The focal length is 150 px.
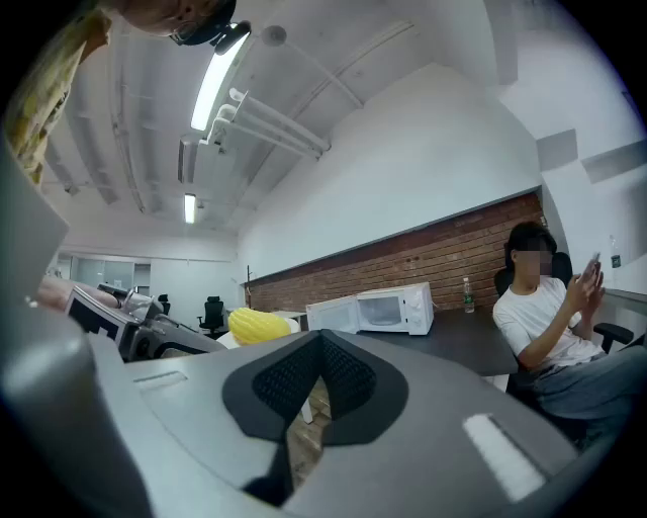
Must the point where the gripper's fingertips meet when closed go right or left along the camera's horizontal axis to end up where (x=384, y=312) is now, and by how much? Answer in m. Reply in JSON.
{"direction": "right", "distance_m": 0.390}

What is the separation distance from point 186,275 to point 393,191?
15.354 ft

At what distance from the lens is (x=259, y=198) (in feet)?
9.893

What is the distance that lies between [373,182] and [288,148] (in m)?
1.144

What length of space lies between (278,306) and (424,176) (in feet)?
8.963

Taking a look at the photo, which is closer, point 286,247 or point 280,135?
point 280,135

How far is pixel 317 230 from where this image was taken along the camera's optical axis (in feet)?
5.827

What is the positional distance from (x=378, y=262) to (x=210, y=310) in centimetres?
402.4

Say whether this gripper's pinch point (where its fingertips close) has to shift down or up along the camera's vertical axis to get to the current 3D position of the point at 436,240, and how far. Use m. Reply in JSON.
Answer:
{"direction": "up", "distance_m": 0.177}

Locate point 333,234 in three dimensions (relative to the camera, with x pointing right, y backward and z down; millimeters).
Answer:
(89, -1605, -234)

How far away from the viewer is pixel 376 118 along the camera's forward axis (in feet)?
4.077

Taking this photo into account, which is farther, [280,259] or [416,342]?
[280,259]

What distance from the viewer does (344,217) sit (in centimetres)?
151.4

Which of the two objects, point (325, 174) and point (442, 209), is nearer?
point (442, 209)

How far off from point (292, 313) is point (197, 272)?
3150 millimetres

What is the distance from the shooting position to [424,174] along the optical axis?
38.50 inches

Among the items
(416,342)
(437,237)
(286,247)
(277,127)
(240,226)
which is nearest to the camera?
(416,342)

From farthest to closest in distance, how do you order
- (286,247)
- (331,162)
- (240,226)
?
(240,226)
(286,247)
(331,162)

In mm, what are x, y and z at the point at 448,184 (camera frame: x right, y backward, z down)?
(884, -857, -512)

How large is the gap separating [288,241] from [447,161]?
2.044 metres

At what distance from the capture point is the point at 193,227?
3447mm

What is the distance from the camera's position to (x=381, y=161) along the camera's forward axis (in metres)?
1.227

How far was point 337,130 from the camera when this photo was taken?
162.7 cm

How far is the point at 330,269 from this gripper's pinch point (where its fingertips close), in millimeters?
1687

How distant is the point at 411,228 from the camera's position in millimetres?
1063

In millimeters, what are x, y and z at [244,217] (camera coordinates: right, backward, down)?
(-2072, -3608, -1011)

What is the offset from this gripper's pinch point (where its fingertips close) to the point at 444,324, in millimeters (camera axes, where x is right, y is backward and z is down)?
(700, -604, 342)
